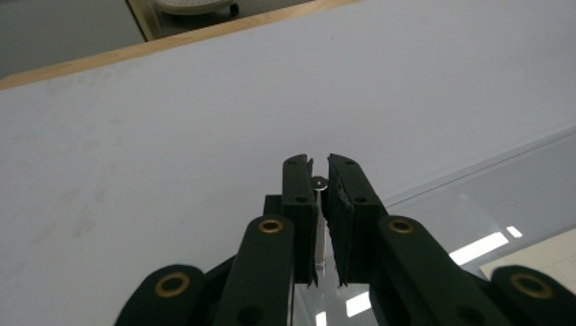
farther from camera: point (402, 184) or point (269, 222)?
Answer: The farther one is point (402, 184).
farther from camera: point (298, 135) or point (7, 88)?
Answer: The farther one is point (7, 88).
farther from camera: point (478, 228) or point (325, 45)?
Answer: The farther one is point (325, 45).
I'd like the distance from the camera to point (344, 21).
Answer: Its depth is about 29.8 cm.
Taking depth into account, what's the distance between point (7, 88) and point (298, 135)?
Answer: The distance is about 30.9 cm.
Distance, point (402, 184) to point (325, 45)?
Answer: That's roughly 16.1 cm.
